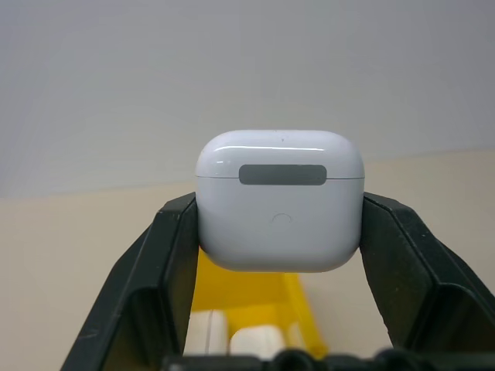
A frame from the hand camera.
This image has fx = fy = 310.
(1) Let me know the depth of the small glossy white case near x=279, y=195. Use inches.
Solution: Relative to the camera, the small glossy white case near x=279, y=195 sits at a depth of 3.4in.
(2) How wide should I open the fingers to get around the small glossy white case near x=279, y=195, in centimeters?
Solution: The real width of the small glossy white case near x=279, y=195 is roughly 4.7cm.
